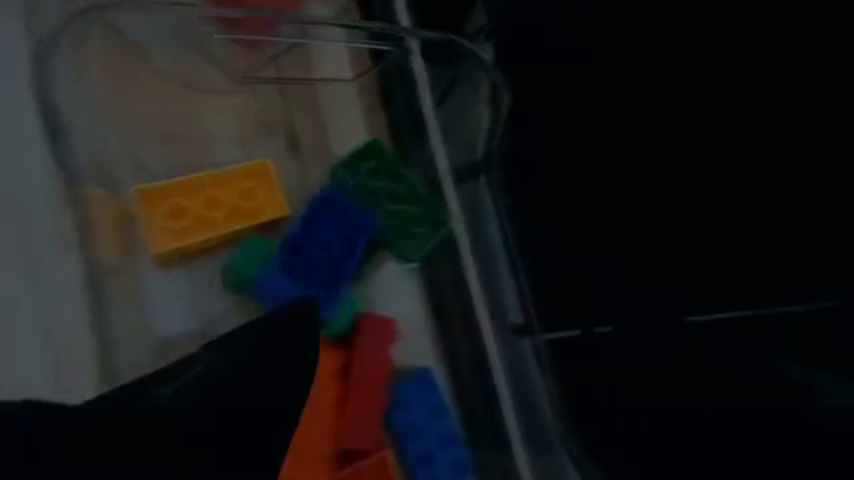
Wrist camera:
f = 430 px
the orange brick at pixel (196,208) offset from the gripper tips along pointing direction (millimetres) = 93
the orange brick at pixel (196,208) L/R of the jaws = left
gripper move toward the blue brick at pixel (422,427) (millimetres; count left and down and forward as positive) = [+15, +111, +77]
